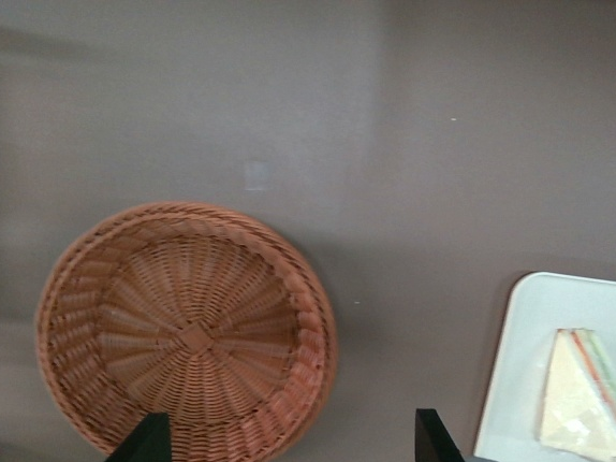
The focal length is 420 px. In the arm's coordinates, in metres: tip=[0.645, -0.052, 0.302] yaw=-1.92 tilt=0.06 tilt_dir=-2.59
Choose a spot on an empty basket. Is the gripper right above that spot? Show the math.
Empty basket: pixel (184, 338)
Where the gripper would land: (294, 266)
Offset right in the image ~ -0.124 m
Offset up in the image ~ -0.088 m
Image right, in the arm's axes = (cos(yaw), sin(yaw)) = (cos(-1.92), sin(-1.92)) = (-0.342, -0.940)
Image up, in the arm's axes = (-sin(yaw), cos(yaw)) = (0.940, -0.342)
Move = offset right * image right + offset up * image up = -0.124 * (-0.342, -0.940) + (-0.088) * (0.940, -0.342) = (-0.040, 0.147) m
Goal = tip + move = (0.645, -0.052) + (-0.040, 0.147) = (0.605, 0.095) m
Distance to move = sqrt((-0.040)**2 + 0.147**2) = 0.152 m
Lined up (within 0.02 m)? 0.152 >= 0.02, so no
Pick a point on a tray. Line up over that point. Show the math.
Tray: pixel (511, 408)
Where the gripper would land: (294, 266)
Offset right in the image ~ 0.259 m
Offset up in the image ~ -0.194 m
Image right, in the arm's axes = (cos(yaw), sin(yaw)) = (cos(-1.92), sin(-1.92)) = (-0.342, -0.940)
Image up, in the arm's axes = (-sin(yaw), cos(yaw)) = (0.940, -0.342)
Move = offset right * image right + offset up * image up = 0.259 * (-0.342, -0.940) + (-0.194) * (0.940, -0.342) = (-0.271, -0.177) m
Goal = tip + move = (0.645, -0.052) + (-0.271, -0.177) = (0.374, -0.229) m
Distance to move = sqrt((-0.271)**2 + (-0.177)**2) = 0.324 m
Lined up before moving (within 0.02 m)? 0.324 >= 0.02, so no
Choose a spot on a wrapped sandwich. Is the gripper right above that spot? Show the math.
Wrapped sandwich: pixel (596, 401)
Where the gripper would land: (294, 266)
Offset right in the image ~ 0.313 m
Offset up in the image ~ -0.148 m
Image right, in the arm's axes = (cos(yaw), sin(yaw)) = (cos(-1.92), sin(-1.92)) = (-0.342, -0.940)
Image up, in the arm's axes = (-sin(yaw), cos(yaw)) = (0.940, -0.342)
Move = offset right * image right + offset up * image up = 0.313 * (-0.342, -0.940) + (-0.148) * (0.940, -0.342) = (-0.246, -0.244) m
Goal = tip + move = (0.645, -0.052) + (-0.246, -0.244) = (0.399, -0.296) m
Distance to move = sqrt((-0.246)**2 + (-0.244)**2) = 0.346 m
Lined up (within 0.02 m)? 0.346 >= 0.02, so no
